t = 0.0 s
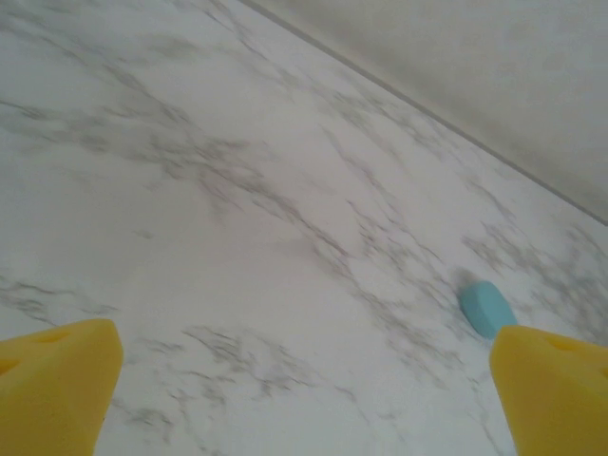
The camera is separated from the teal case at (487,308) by 347 mm.
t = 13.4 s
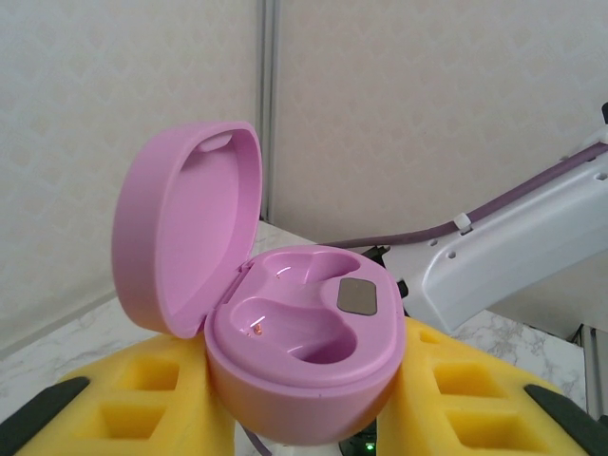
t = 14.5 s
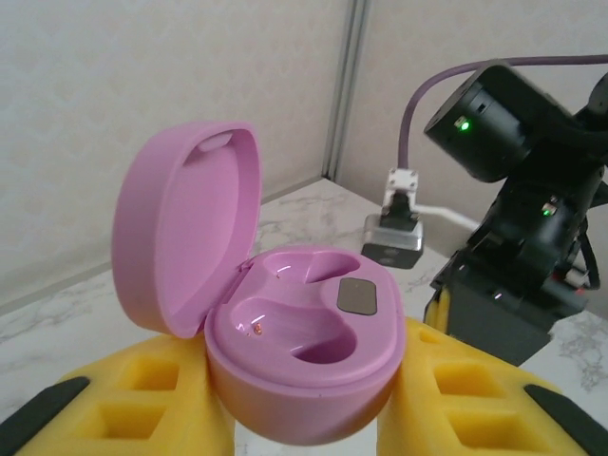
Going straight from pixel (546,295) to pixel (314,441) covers 195 mm.
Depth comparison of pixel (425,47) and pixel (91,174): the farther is pixel (425,47).
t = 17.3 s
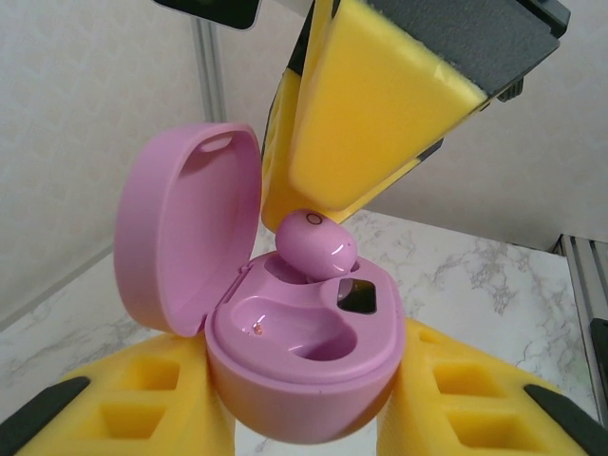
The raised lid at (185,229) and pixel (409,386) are 53 mm apart.
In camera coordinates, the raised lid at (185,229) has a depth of 79 mm.
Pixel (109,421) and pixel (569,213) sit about 771 mm from each other.
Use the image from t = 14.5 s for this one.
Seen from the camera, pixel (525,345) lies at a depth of 197 mm.
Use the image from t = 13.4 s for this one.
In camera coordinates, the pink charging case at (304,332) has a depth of 76 mm.
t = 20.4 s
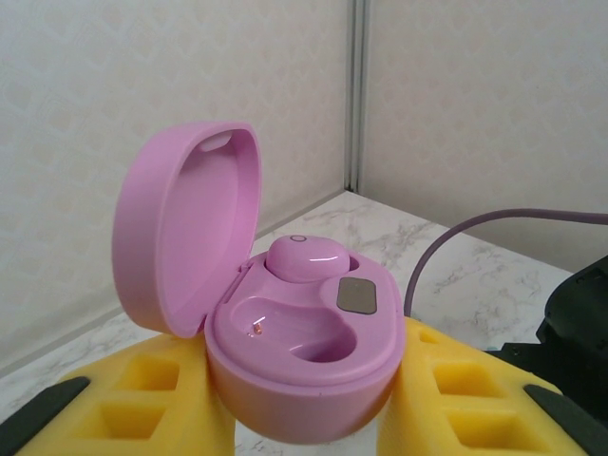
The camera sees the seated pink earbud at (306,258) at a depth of 89 mm.
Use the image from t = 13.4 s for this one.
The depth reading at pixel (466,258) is 228 mm.
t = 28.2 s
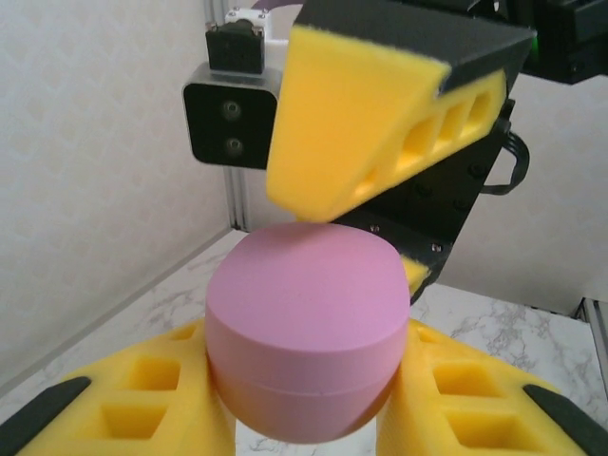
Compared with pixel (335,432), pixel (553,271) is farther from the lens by 583 mm.
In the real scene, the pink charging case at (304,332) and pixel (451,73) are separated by 53 mm, point to point.
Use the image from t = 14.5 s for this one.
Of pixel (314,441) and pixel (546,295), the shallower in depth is pixel (314,441).
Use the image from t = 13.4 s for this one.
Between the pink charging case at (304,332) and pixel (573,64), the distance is 673 mm.
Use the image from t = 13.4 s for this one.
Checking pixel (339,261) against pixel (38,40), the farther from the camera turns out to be pixel (38,40).
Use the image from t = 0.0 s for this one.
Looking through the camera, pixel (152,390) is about 209 mm away.
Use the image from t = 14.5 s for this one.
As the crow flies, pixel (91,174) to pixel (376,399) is 552 mm.
